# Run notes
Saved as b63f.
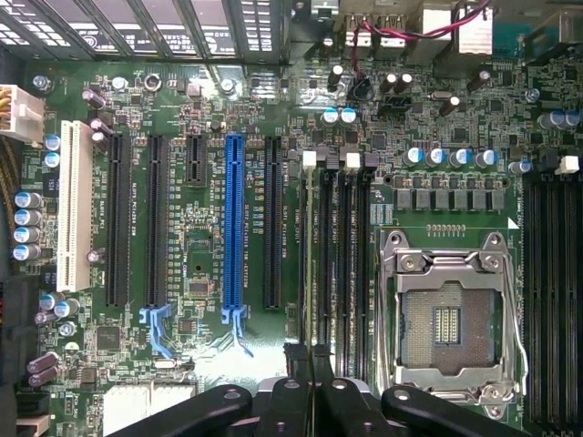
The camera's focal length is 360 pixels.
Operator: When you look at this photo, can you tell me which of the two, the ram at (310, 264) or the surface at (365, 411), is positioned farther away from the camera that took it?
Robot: ram at (310, 264)
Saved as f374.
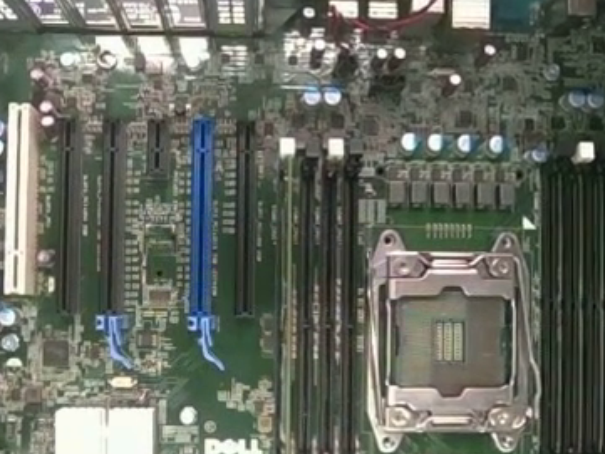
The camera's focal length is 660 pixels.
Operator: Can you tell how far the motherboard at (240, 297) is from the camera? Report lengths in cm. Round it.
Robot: 31
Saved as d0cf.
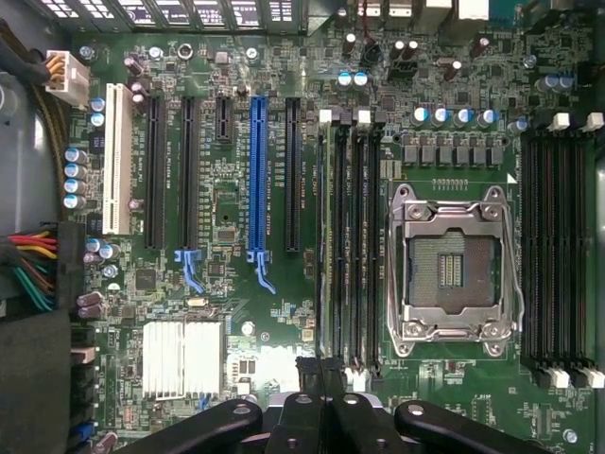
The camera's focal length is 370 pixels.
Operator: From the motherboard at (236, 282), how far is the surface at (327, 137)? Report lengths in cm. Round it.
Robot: 10
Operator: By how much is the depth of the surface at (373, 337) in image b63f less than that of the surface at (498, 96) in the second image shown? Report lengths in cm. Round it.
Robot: 13
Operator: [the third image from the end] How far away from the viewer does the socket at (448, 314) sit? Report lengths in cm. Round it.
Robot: 20
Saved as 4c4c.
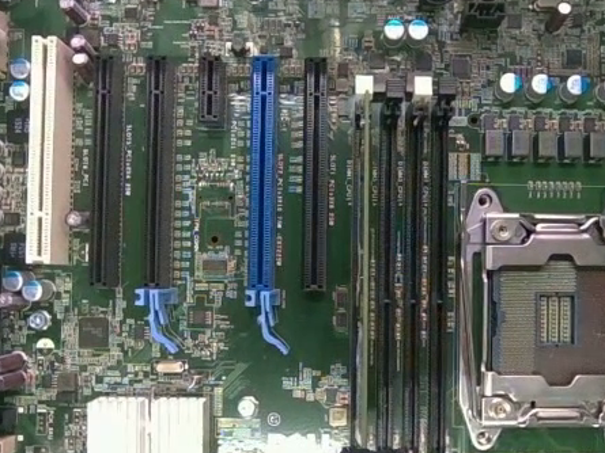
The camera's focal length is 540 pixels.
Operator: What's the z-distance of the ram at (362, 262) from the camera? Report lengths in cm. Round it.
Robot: 21
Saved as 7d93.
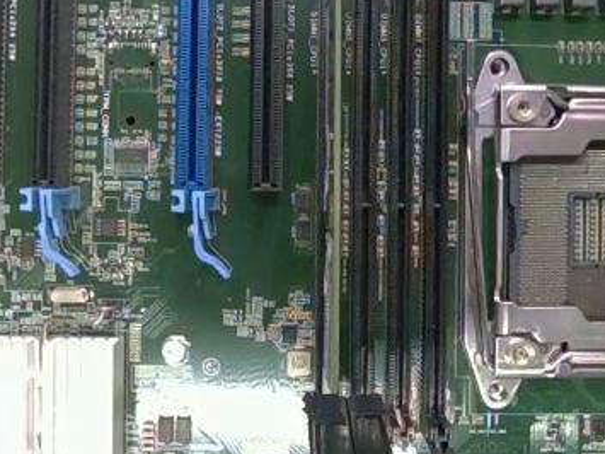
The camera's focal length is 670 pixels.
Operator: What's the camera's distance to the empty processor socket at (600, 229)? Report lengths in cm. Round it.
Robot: 20
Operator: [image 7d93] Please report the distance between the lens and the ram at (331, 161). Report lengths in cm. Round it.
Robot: 19
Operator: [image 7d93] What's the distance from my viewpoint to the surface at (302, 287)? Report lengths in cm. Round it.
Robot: 20
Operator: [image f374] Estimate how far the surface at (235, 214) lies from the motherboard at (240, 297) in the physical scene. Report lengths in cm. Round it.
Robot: 4
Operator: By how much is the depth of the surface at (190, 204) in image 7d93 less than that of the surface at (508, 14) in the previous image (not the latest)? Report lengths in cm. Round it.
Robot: 3
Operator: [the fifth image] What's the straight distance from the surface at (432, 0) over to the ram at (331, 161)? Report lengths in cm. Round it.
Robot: 6
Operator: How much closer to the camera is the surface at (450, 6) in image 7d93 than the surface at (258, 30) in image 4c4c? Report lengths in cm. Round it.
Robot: 3
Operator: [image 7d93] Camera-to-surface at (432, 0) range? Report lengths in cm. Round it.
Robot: 19
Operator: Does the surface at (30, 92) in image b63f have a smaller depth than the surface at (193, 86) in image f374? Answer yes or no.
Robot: yes
